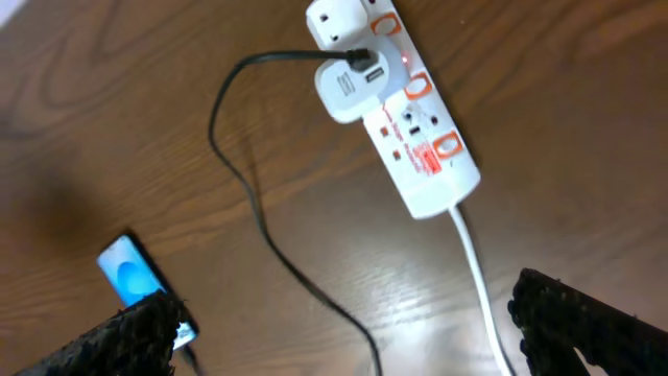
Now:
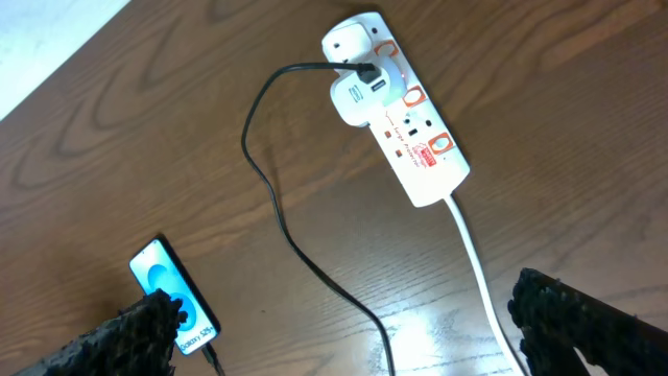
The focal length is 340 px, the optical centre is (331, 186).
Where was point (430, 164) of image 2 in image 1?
[433, 169]
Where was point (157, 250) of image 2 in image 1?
[125, 247]
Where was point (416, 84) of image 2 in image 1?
[422, 70]
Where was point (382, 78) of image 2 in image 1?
[379, 66]
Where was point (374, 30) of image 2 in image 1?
[371, 0]
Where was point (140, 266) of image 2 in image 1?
[108, 263]
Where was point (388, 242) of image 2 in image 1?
[381, 251]
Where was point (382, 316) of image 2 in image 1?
[372, 329]
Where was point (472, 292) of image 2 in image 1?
[472, 310]
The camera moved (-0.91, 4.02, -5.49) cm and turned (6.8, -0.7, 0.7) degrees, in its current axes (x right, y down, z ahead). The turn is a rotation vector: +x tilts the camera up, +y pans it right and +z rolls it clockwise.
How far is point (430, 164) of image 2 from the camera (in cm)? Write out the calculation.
Match in image 1: (433, 169)
Lens distortion: small
Corrected for the turn = (433, 169) rotated by (-6.8, 0.7, -0.7) degrees = (438, 208)
Shift in y = 208 - 164 = 44 px
Pixels from centre = 208 - 186 = 22 px
Depth = (focal length · move down - pixels from centre · move ahead) / shift = (340 · 4.02 - 22 · (-5.49)) / 44 = (1366.8 - (-120.78)) / 44 = 1487.58 / 44 = 33.8 cm
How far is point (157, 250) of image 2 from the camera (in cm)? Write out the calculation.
Match in image 1: (125, 247)
Lens distortion: small
Corrected for the turn = (125, 247) rotated by (-6.8, 0.7, -0.7) degrees = (126, 292)
Shift in y = 292 - 250 = 42 px
Pixels from centre = 292 - 186 = 106 px
Depth = (focal length · move down - pixels from centre · move ahead) / shift = (340 · 4.02 - 106 · (-5.49)) / 42 = (1366.8 - (-581.94)) / 42 = 1948.74 / 42 = 46.4 cm
